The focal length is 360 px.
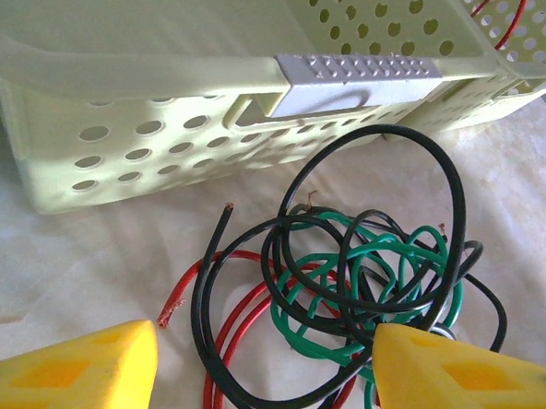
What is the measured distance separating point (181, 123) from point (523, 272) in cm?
27.2

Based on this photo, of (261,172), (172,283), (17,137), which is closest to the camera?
(17,137)

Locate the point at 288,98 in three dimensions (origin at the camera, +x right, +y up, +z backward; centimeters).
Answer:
(0.4, 2.8, -9.5)

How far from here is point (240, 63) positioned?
8.6 centimetres

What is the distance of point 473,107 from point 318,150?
0.13 metres

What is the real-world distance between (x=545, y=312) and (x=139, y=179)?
0.28m

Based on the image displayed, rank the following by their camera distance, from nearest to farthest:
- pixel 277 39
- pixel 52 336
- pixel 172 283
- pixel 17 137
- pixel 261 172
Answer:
pixel 17 137
pixel 52 336
pixel 172 283
pixel 261 172
pixel 277 39

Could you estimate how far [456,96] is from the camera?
207mm

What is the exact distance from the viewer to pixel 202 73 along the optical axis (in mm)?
78

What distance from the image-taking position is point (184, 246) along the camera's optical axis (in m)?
0.15

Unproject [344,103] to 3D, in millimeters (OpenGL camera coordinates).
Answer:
(23, 32, -116)

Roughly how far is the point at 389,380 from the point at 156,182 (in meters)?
0.10

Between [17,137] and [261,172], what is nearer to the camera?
[17,137]

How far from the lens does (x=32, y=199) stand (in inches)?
4.52

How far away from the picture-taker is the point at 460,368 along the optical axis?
0.239 ft

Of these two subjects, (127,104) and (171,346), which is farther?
(171,346)

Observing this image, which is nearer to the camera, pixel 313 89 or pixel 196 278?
pixel 313 89

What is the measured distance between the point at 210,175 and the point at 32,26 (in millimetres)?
103

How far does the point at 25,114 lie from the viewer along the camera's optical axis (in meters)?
0.07

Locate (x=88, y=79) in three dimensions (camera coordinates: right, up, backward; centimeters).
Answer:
(-3.3, 2.2, -6.4)

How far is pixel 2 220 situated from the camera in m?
0.12

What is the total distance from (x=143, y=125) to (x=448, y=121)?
230 mm

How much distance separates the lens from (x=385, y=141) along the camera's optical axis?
25.3 centimetres
